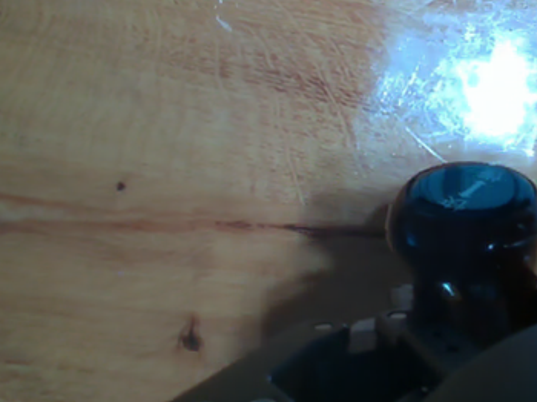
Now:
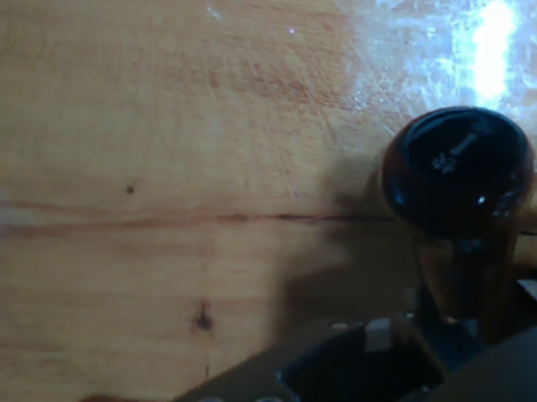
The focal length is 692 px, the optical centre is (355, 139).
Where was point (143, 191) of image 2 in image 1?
[135, 188]
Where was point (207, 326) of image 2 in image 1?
[195, 345]
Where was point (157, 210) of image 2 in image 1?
[149, 211]
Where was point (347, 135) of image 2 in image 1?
[369, 140]
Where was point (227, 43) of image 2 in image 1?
[243, 30]
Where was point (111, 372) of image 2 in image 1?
[82, 392]
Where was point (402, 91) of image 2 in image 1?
[434, 95]
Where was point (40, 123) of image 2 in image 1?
[27, 105]
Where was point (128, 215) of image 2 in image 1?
[116, 214]
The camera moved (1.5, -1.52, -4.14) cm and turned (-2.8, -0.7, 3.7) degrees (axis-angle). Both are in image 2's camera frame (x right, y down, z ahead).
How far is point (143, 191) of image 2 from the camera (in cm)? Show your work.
Same point in image 1: (135, 188)
Lens distortion: small
With the camera's turn undone = (135, 188) rotated by (2.8, 0.7, -3.7) degrees = (147, 168)
Disparity in y = 168 - 191 = -23 px
Pixels from centre = 168 - 139 = 29 px
Depth = (focal length * move down - pixels from centre * move ahead) / disparity = (692 * (-1.52) - 29 * (-4.14)) / (-23) = (-1051.84 - (-120.06)) / (-23) = -931.78 / (-23) = 40.5 cm
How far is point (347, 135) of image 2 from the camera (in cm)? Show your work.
Same point in image 1: (369, 140)
Lens distortion: small
With the camera's turn undone = (369, 140) rotated by (2.8, 0.7, -3.7) degrees = (376, 105)
Disparity in y = 105 - 135 = -30 px
Pixels from centre = 105 - 139 = -34 px
Depth = (focal length * move down - pixels from centre * move ahead) / disparity = (692 * (-1.52) - (-34) * (-4.14)) / (-30) = (-1051.84 - 140.76) / (-30) = -1192.6 / (-30) = 39.8 cm
